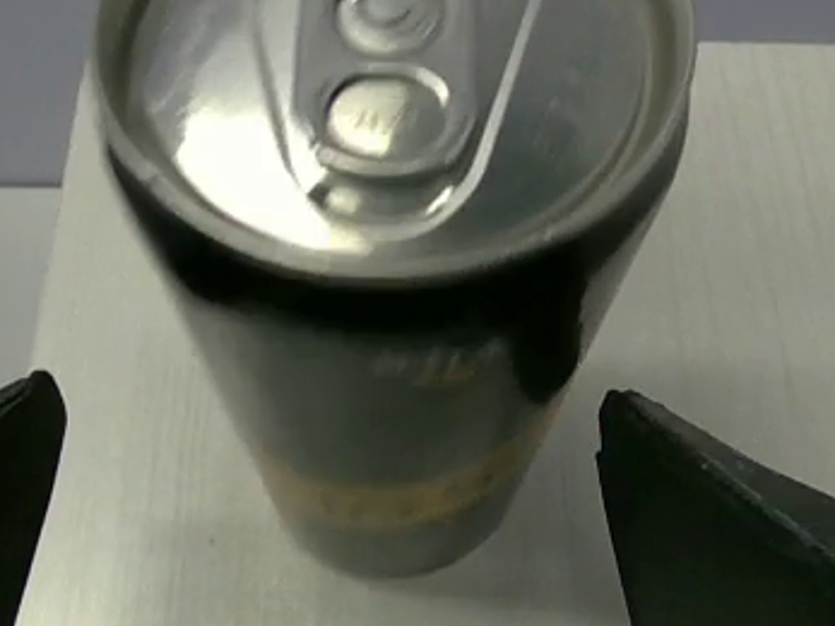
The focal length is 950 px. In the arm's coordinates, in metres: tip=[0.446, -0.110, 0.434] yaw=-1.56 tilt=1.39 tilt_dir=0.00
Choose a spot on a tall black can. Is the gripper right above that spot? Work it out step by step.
Tall black can: at (393, 316)
Spot straight below the gripper: (327, 407)
Gap right in the image ≈ 0.006 m
Gap up in the image ≈ -0.020 m, ignoring height (the point only appears above the landing spot because of the viewpoint)
Image right, in the arm's axes = (cos(yaw), sin(yaw)) = (cos(-1.56), sin(-1.56)) = (0.011, -1.000)
Image up, in the arm's axes = (-sin(yaw), cos(yaw)) = (1.000, 0.011)
Move = gap right × image right + gap up × image up = 0.006 × (0.011, -1.000) + (-0.020) × (1.000, 0.011) = (-0.020, -0.006) m
Goal = tip + move = (0.446, -0.110) + (-0.020, -0.006) = (0.426, -0.116) m
Distance to move = √((-0.020)² + (-0.006)²) = 0.021 m
Lined up (within 0.02 m)? 0.021 ≥ 0.02, so no
